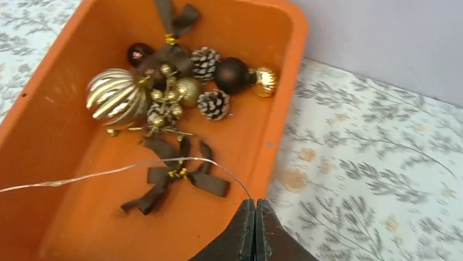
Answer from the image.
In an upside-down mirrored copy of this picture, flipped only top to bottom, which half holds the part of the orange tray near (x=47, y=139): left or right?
left
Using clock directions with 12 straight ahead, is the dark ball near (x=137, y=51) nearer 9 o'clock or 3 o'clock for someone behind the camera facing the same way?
9 o'clock
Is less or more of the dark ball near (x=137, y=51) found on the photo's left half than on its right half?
more
